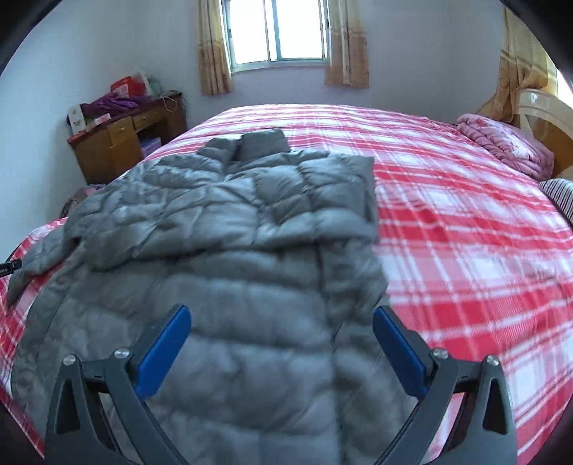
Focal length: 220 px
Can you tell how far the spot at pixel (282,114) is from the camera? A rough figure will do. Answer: 84 cm.
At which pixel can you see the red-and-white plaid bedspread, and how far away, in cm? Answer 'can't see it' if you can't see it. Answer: (465,229), 23 cm
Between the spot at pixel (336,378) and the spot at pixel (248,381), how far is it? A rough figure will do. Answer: 6 cm.
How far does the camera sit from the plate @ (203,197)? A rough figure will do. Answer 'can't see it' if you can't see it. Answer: can't see it
